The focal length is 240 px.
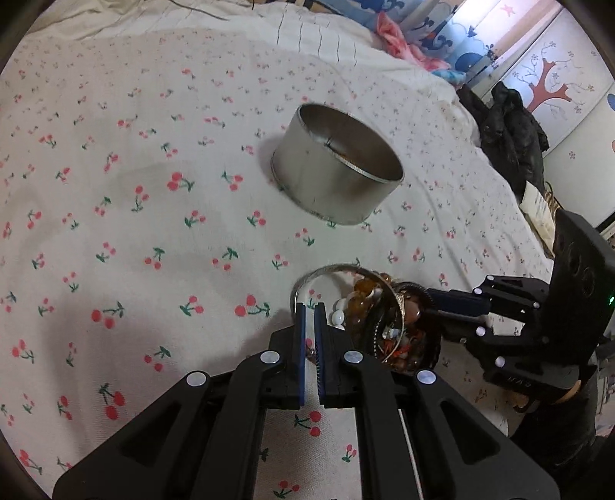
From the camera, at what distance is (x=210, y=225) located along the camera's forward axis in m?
0.131

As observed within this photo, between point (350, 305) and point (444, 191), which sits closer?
point (350, 305)

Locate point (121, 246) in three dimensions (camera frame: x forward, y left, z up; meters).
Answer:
(0.104, 0.103, 0.002)

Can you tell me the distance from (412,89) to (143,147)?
0.708 m

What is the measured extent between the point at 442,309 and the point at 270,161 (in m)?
0.177

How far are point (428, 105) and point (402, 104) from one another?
8.22 inches

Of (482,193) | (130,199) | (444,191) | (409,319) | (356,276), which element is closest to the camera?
(130,199)

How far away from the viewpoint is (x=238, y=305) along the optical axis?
0.121m

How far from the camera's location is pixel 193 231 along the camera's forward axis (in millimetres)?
125

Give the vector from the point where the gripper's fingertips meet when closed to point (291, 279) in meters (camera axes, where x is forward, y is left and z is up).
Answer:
(0.010, 0.008, 0.018)

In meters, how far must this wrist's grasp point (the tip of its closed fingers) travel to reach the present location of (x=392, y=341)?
0.060

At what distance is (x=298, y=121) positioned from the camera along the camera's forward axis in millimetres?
143

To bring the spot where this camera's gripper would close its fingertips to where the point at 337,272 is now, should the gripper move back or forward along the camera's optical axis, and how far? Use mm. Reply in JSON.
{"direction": "forward", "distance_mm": 28}

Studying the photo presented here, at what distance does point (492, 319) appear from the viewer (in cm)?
19.7

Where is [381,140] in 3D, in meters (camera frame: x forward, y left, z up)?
(0.198, -0.071, 0.103)

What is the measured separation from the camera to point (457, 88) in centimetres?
77.5

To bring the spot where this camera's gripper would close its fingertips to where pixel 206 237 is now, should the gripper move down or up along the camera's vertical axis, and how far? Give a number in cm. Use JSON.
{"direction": "up", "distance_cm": 4.2}

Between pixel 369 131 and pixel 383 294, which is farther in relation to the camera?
pixel 369 131

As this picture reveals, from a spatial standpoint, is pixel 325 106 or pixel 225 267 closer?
pixel 225 267

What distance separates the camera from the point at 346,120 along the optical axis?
19.7 cm

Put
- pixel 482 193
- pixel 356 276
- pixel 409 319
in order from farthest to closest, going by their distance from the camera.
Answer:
1. pixel 482 193
2. pixel 356 276
3. pixel 409 319

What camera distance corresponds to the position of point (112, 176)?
0.113 metres

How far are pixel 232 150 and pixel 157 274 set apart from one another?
107 millimetres

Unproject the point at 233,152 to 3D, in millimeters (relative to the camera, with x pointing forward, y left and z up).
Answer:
(162, 55, 74)

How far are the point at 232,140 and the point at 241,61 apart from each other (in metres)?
0.196

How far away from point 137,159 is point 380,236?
19.8 centimetres

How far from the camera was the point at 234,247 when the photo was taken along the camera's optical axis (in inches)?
5.22
